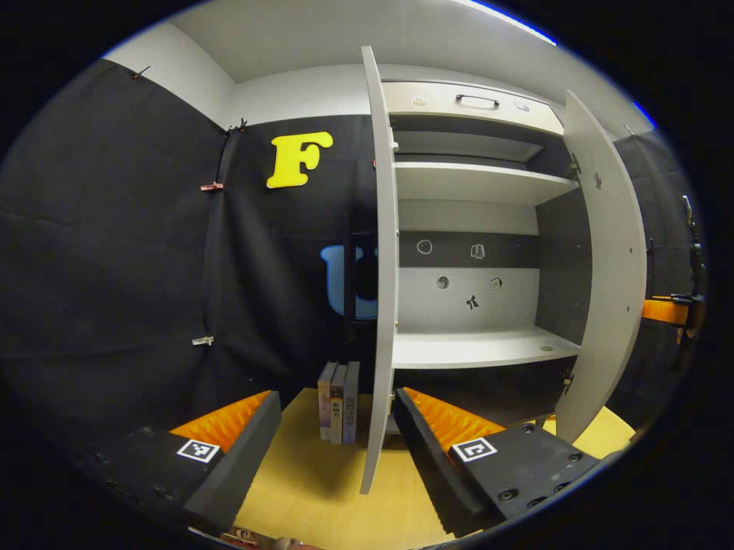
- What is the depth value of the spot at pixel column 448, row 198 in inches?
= 27.2
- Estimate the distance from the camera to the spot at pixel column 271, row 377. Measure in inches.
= 35.0
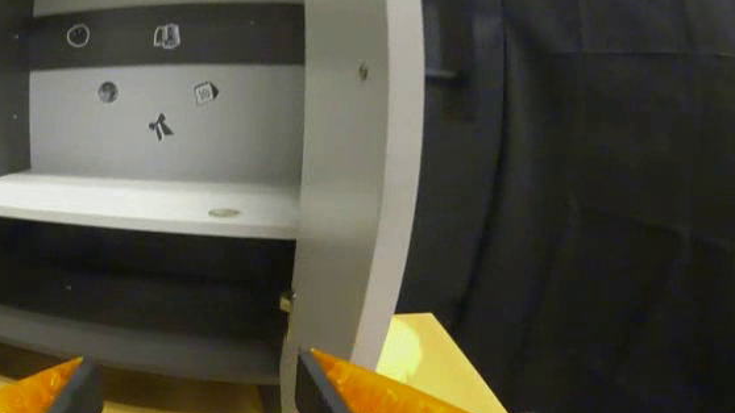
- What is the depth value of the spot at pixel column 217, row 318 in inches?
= 24.4
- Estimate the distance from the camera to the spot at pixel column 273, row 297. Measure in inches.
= 28.3
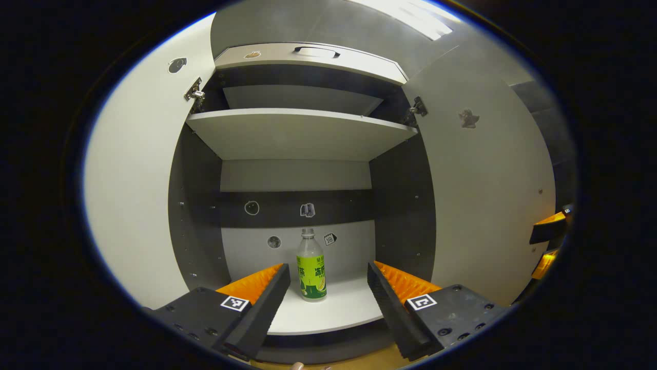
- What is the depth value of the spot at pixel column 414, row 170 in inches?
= 14.0
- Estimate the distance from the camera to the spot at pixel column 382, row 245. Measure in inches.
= 19.2
